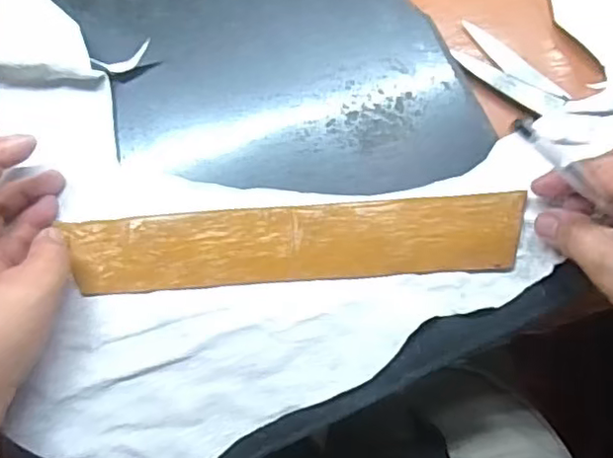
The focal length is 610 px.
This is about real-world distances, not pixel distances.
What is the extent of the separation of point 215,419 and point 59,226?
0.466 feet

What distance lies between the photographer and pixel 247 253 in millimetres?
355

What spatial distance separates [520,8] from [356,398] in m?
0.276

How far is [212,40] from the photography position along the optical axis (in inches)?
15.00

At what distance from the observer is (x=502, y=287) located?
34.9 centimetres

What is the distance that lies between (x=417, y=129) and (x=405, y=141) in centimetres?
1.0

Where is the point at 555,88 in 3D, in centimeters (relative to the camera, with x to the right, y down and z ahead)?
(15.8, -9.0, 38.8)

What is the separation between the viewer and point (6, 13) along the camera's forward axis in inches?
13.90

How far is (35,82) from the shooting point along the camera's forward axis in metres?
0.361

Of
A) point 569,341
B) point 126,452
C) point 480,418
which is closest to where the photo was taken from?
point 126,452

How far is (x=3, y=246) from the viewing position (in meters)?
0.339

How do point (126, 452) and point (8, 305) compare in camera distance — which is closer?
point (8, 305)

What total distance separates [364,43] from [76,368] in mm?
256

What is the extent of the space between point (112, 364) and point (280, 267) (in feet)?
0.357

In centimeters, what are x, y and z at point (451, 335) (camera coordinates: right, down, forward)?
(8.3, 6.1, 34.9)

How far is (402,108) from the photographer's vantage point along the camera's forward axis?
371 millimetres

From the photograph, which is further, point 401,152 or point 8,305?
point 401,152

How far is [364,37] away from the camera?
37.8 centimetres

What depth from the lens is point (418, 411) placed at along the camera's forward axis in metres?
0.445

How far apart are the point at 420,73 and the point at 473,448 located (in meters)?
0.275

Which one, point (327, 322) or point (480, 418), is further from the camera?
point (480, 418)

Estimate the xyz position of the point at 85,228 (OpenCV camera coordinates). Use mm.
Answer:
(-129, 0, 356)

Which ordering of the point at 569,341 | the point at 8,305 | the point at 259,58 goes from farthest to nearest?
the point at 569,341, the point at 259,58, the point at 8,305
